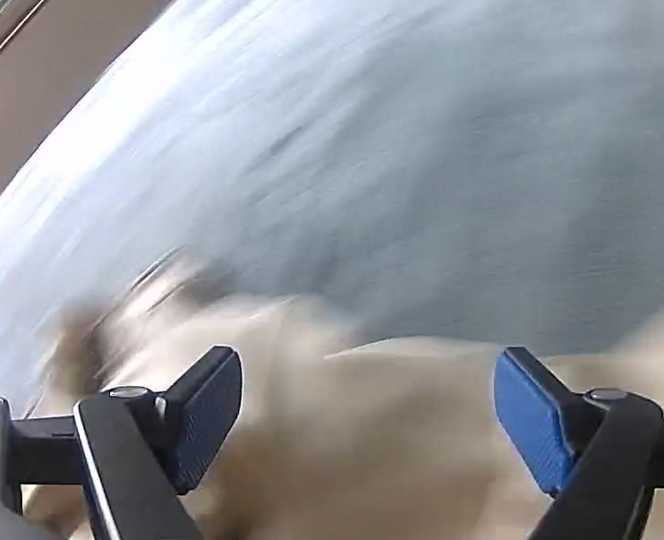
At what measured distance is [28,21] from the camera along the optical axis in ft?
5.172

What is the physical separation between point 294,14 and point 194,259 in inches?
13.54

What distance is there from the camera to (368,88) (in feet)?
1.735

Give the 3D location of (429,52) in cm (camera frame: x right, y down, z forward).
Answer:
(7.8, -17.3, 51.1)

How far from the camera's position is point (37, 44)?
1.612 m

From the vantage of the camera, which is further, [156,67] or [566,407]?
[156,67]

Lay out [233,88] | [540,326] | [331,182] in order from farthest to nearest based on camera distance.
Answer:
[233,88]
[331,182]
[540,326]

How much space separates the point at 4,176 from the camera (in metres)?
1.734

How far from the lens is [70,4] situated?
159.6 cm

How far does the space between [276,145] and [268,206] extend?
7.5cm

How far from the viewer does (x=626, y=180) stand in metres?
0.328

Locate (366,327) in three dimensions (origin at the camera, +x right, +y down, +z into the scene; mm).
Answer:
(19, 32, 378)

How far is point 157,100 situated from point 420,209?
526 millimetres

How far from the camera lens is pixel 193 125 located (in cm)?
69.9

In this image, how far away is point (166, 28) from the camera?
102.1 centimetres

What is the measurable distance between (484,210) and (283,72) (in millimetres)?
339

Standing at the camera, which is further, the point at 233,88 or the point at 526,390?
the point at 233,88
